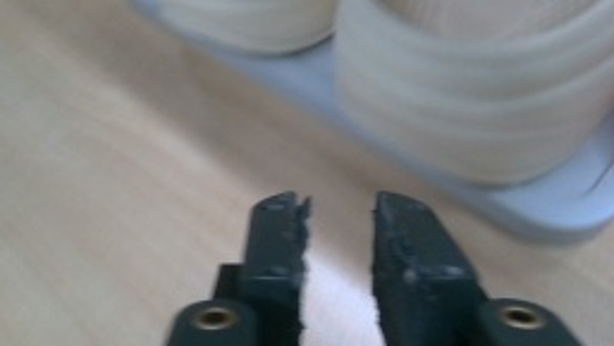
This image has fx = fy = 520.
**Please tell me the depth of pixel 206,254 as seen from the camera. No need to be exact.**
7 in

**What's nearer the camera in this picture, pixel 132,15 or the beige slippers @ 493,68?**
The beige slippers @ 493,68

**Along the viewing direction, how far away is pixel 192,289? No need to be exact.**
7 in

